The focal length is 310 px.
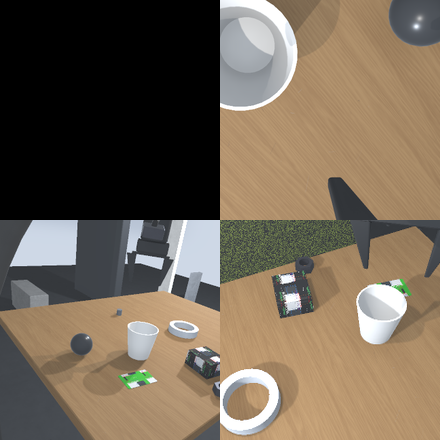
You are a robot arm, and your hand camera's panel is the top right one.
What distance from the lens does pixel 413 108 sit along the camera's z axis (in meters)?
0.363

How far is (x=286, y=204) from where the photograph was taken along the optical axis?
1.209ft

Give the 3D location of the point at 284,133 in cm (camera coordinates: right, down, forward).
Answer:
(-5.1, 2.6, 34.3)

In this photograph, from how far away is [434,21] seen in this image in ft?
0.905

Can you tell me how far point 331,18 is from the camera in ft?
1.044

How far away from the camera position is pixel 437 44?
347 mm

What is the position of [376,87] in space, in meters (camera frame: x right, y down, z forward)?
(0.049, -0.025, 0.348)

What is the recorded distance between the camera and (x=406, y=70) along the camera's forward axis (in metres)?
0.349

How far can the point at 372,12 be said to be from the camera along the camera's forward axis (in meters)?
0.324

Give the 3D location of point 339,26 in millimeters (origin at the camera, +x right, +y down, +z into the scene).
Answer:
(10, -86, 322)

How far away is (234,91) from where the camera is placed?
26.4cm

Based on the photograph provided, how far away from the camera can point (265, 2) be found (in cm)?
22.1
